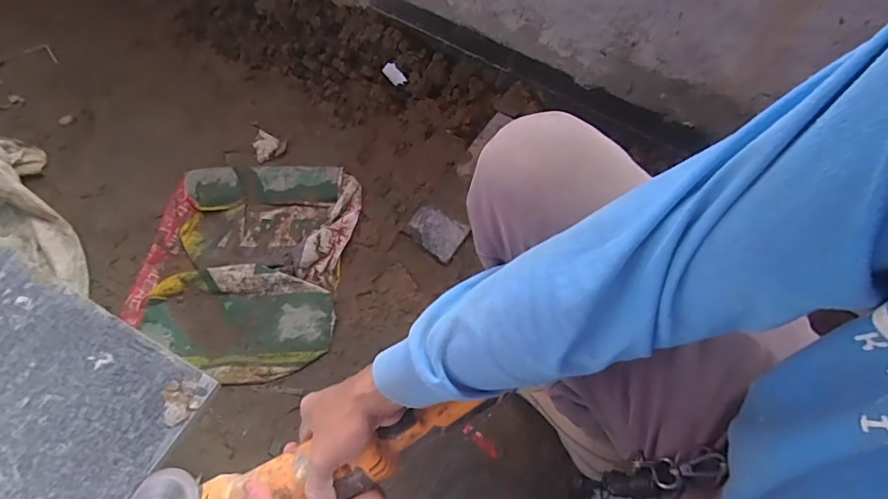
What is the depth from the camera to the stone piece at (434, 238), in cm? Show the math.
Edges: (413, 214), (459, 247)
Physical size across the line of sight ≈ 9.8 cm
Apparent size = √((459 - 413)² + (247 - 214)²) = 57 px
Focal length ≈ 490 px
Depth = focal length × physical size / apparent size = 490 × 9.8 / 57 = 84.2 cm
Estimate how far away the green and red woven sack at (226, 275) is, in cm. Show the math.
Edges: (120, 313), (336, 313)
Physical size across the line of sight ≈ 36.3 cm
Apparent size = 336 - 120 = 216 px
Depth = focal length × physical size / apparent size = 490 × 36.3 / 216 = 82.3 cm
